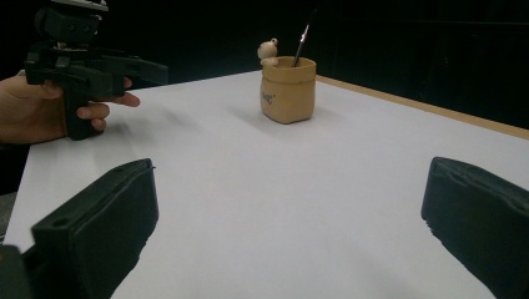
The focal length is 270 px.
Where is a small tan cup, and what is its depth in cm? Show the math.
Pixel: (287, 81)
Edge pixels: (261, 88), (313, 91)
Apparent span = √((313 - 261)² + (91 - 88)²) = 52 px
True span ≈ 7.2 cm
Distance from the camera = focal length · true span / apparent span = 270 · 7.2 / 52 = 37.4 cm
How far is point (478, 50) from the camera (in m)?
1.508
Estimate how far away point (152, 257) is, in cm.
17.9
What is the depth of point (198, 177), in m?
0.263
